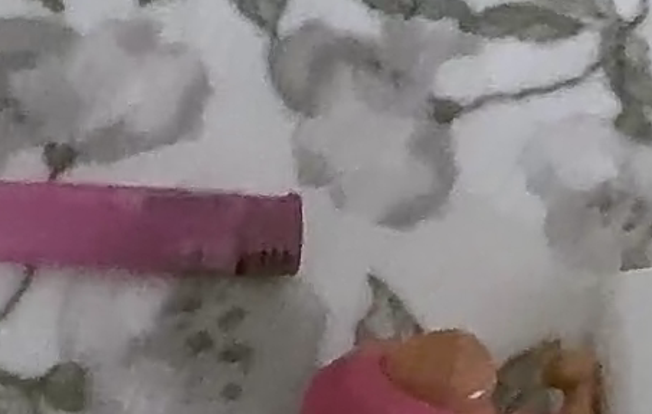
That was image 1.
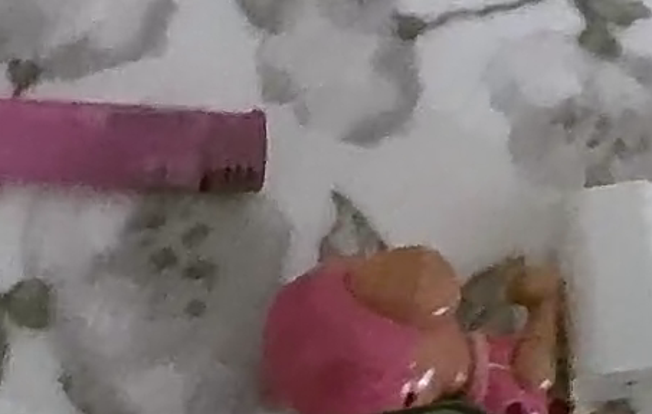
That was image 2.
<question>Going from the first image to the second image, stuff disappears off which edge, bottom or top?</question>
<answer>top</answer>
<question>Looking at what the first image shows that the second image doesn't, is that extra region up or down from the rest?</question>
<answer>up</answer>
